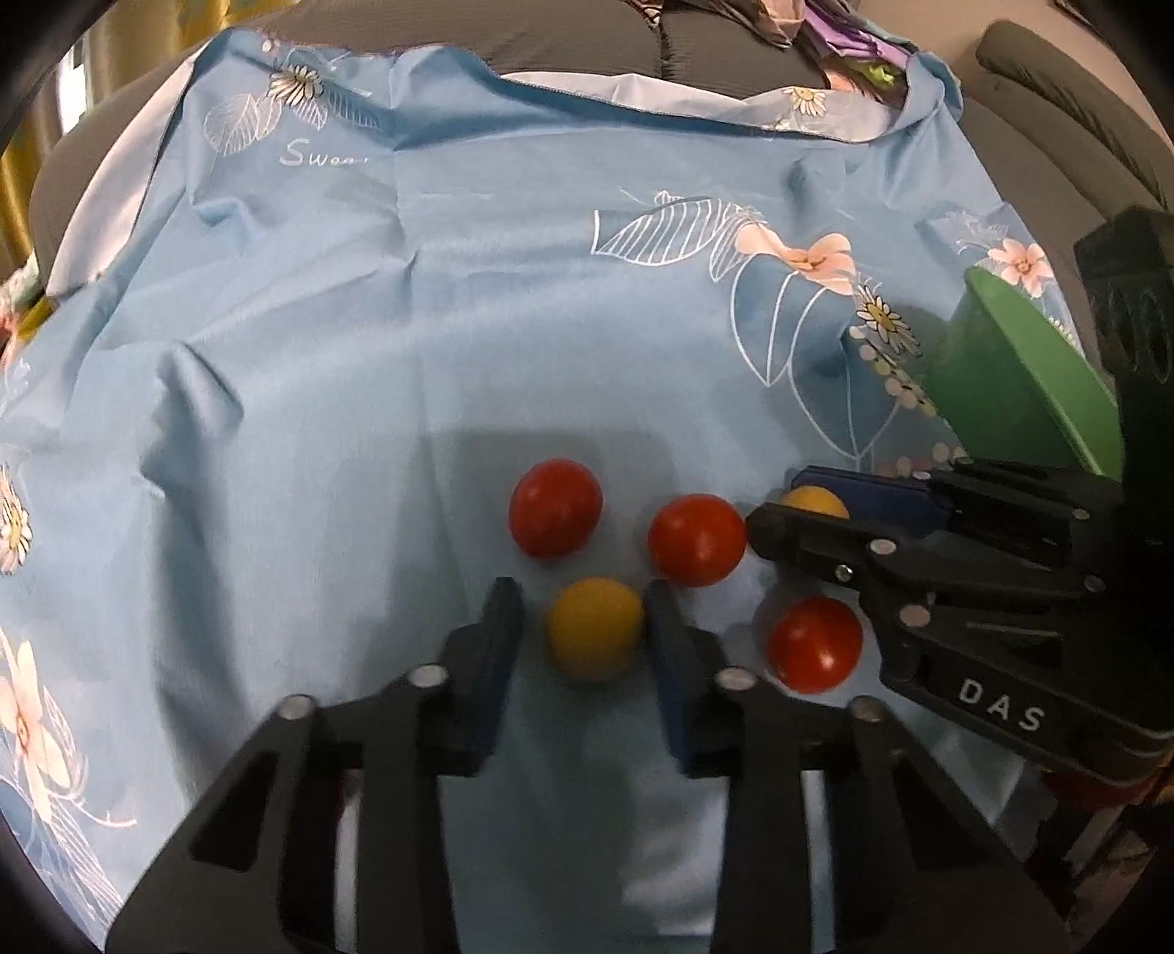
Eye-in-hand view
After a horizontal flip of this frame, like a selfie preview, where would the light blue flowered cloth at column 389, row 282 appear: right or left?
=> right
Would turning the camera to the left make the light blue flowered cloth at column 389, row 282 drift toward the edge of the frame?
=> no
